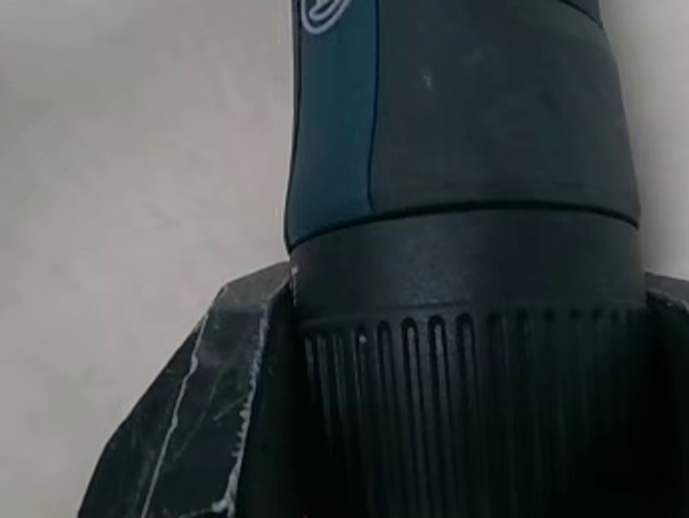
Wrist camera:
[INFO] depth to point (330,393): 79 mm
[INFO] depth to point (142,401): 72 mm
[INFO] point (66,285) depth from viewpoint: 109 mm
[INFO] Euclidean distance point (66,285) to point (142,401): 43 mm
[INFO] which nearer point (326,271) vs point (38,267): point (326,271)
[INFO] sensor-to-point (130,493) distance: 64 mm
